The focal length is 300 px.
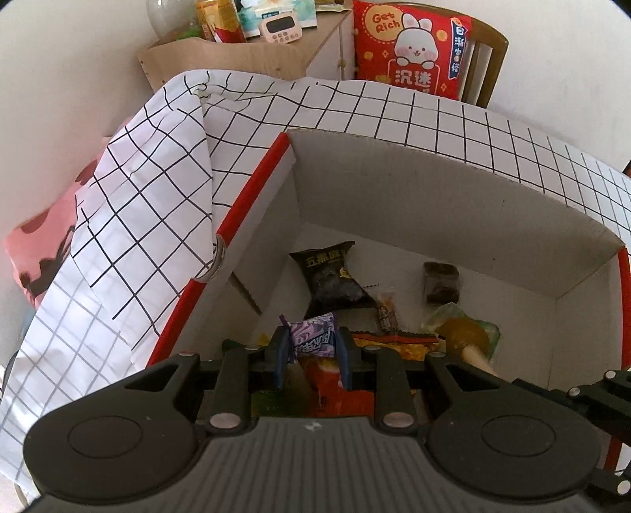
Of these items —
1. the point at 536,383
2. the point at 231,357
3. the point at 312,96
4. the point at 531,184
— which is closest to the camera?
the point at 231,357

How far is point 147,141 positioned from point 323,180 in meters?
0.272

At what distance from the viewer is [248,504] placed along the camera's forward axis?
0.036 m

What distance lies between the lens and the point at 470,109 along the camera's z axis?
34.6 cm

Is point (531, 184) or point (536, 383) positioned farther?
point (531, 184)

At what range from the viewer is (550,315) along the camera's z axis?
207 mm

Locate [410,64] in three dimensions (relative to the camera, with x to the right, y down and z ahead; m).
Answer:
(0.272, -0.559, 0.660)

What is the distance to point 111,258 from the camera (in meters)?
0.263

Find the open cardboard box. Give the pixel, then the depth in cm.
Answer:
(414, 186), 19.2 cm

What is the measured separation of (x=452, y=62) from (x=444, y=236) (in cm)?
75.8

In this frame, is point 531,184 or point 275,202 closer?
point 275,202

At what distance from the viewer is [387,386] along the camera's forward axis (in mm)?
75

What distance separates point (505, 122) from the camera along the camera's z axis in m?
0.332

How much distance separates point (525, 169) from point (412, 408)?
0.367m

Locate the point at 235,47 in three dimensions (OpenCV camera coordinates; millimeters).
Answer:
(-124, -345, 367)

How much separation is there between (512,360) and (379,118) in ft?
1.031

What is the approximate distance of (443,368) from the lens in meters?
0.081

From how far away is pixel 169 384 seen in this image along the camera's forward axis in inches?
2.76

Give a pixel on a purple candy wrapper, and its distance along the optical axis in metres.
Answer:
(314, 336), 0.136 metres
